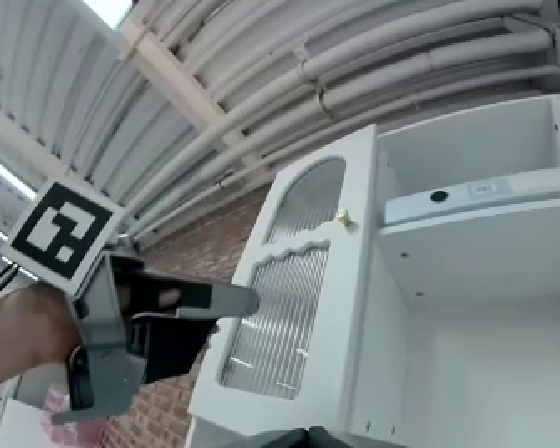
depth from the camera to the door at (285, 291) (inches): 18
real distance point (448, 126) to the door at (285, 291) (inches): 22
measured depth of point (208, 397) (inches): 14
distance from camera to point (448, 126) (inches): 22
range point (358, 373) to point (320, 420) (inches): 3
